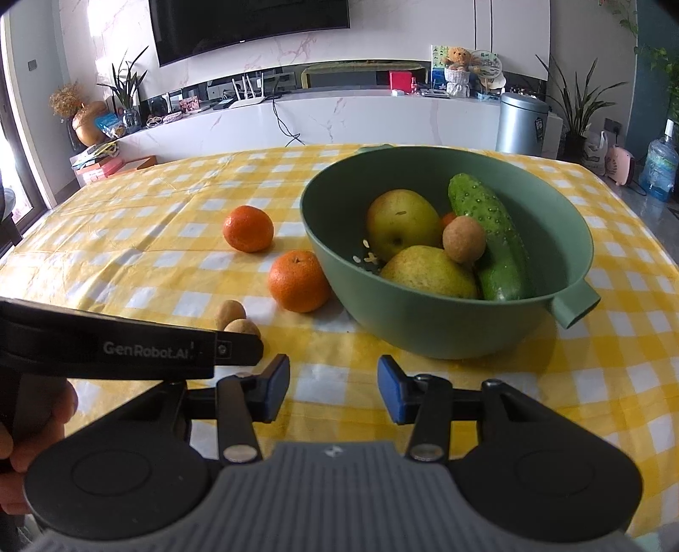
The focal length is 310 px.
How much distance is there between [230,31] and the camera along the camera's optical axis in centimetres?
130.8

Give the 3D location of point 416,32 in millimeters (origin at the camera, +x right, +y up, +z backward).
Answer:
(450, 1394, -1294)

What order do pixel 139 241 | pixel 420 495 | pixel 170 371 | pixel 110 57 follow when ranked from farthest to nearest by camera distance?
pixel 110 57
pixel 139 241
pixel 170 371
pixel 420 495

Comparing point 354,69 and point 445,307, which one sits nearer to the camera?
point 445,307

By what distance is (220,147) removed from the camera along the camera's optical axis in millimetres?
1666

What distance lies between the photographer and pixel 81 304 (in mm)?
256

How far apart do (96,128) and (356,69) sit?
1.859 meters

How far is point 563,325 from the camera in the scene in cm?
11.3

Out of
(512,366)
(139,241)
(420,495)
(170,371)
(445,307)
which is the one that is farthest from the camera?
(139,241)

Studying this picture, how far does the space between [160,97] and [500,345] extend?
2.464 m

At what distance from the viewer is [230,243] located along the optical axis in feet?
0.931

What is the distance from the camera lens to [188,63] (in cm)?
150.7

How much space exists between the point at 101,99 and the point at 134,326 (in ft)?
8.872

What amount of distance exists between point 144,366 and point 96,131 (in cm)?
253.2

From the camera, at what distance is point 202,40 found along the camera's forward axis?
4.397 feet

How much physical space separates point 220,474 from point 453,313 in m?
0.112

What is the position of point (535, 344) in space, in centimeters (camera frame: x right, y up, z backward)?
(14.2, -4.2, -19.1)

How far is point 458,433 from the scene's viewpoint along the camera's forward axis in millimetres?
148

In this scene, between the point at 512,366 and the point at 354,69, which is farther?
the point at 354,69

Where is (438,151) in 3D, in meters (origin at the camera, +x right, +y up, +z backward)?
(0.093, 0.120, -0.257)

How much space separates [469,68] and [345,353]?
6.008ft

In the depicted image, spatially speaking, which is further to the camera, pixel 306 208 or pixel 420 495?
pixel 306 208

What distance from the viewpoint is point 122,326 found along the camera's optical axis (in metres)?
0.084
